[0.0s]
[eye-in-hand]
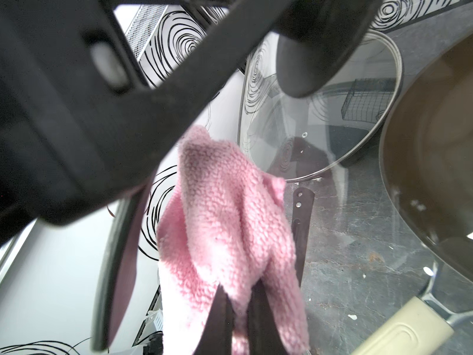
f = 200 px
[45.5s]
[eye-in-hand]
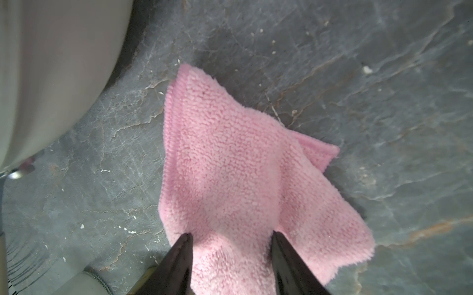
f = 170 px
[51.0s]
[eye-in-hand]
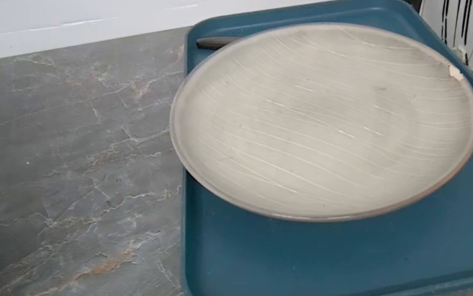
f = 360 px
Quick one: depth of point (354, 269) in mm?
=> In camera coordinates, point (354, 269) has a depth of 178 millimeters.
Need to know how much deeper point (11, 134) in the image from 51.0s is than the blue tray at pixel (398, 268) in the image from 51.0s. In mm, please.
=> From the camera, point (11, 134) in the image from 51.0s is more distant than the blue tray at pixel (398, 268) in the image from 51.0s by 146 millimeters.
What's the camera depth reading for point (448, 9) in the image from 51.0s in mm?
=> The camera depth at point (448, 9) in the image from 51.0s is 405 millimeters.
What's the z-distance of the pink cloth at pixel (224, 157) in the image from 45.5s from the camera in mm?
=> The camera depth at the pink cloth at pixel (224, 157) in the image from 45.5s is 100 millimeters.
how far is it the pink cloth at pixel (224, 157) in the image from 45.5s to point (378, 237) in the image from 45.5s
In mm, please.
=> The distance of the pink cloth at pixel (224, 157) in the image from 45.5s from point (378, 237) in the image from 45.5s is about 112 millimeters.
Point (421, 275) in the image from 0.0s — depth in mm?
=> In camera coordinates, point (421, 275) in the image from 0.0s has a depth of 243 millimeters.
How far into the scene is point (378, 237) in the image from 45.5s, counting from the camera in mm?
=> From where the picture was taken, point (378, 237) in the image from 45.5s is about 108 millimeters away.
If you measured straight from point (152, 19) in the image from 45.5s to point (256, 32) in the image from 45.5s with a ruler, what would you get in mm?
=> The vector from point (152, 19) in the image from 45.5s to point (256, 32) in the image from 45.5s has a length of 77 millimeters.
